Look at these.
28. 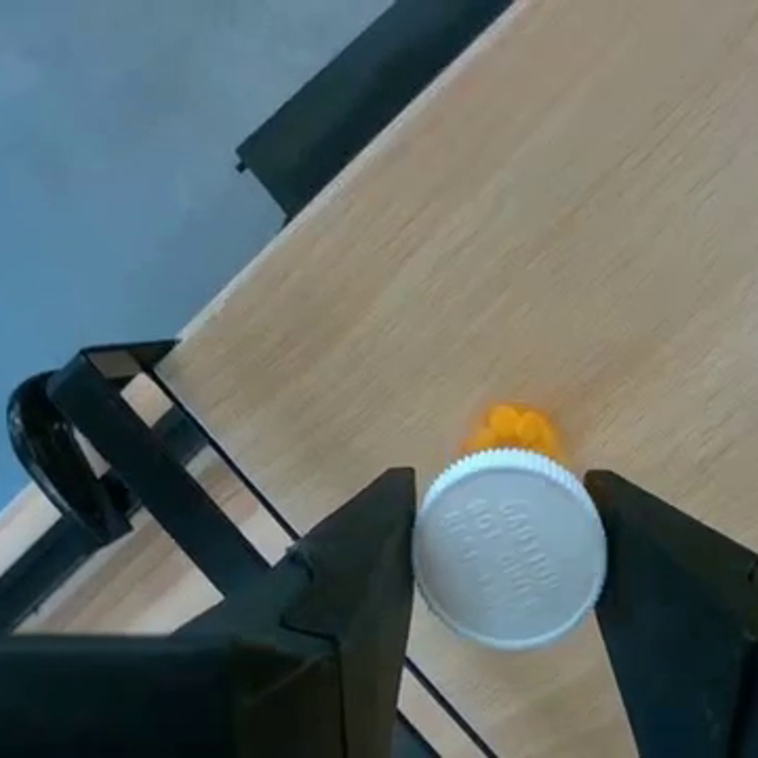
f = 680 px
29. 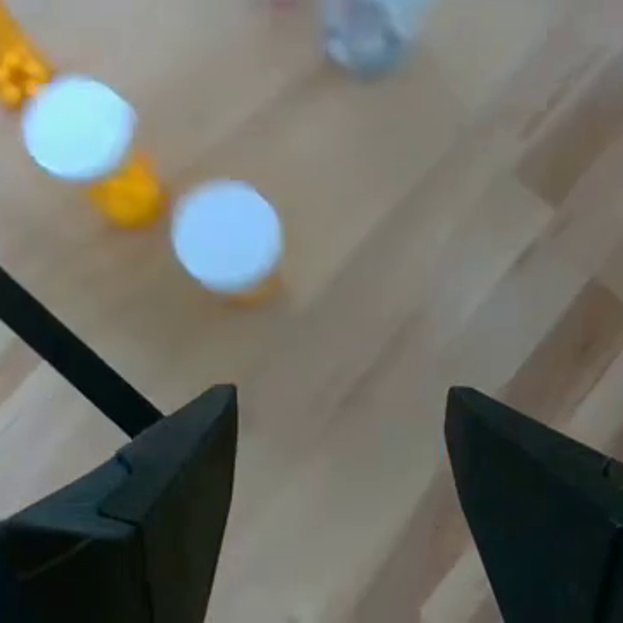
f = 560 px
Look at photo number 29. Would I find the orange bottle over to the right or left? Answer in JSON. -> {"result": "left"}
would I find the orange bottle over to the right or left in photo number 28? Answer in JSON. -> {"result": "right"}
